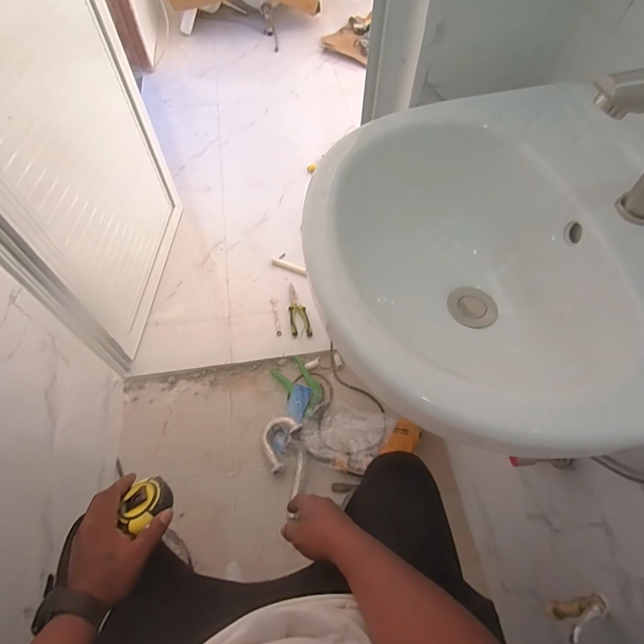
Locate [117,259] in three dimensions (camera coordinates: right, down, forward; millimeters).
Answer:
(-574, -175, 1110)

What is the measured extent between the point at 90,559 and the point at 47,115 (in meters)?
0.842

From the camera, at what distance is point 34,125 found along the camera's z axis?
2.544 feet

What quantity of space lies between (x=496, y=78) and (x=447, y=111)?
155 millimetres

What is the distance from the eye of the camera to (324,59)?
238.0 cm

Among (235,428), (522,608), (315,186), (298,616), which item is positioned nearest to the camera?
(315,186)

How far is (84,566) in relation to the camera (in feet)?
1.502

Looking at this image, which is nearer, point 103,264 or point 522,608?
point 522,608

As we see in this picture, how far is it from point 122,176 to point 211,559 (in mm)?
1054

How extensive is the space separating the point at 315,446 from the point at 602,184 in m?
0.890

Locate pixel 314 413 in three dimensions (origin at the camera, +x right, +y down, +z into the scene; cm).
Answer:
(-2.1, 26.0, 112.6)

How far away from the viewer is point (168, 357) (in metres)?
1.213

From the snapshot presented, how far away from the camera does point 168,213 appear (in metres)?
1.424

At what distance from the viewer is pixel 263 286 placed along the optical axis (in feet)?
4.421

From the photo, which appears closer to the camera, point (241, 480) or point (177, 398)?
point (241, 480)

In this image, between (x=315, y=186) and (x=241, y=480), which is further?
(x=241, y=480)

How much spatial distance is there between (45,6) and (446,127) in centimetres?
91.9

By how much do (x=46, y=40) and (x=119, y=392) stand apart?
33.42 inches

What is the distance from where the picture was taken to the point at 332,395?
3.818 feet

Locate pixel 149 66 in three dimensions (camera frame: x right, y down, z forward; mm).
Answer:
(-935, -1387, 2144)

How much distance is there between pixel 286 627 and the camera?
1.414 ft

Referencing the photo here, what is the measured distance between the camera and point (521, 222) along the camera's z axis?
1.472ft

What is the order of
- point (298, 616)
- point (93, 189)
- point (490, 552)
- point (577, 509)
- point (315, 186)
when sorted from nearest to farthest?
point (315, 186) → point (298, 616) → point (577, 509) → point (490, 552) → point (93, 189)
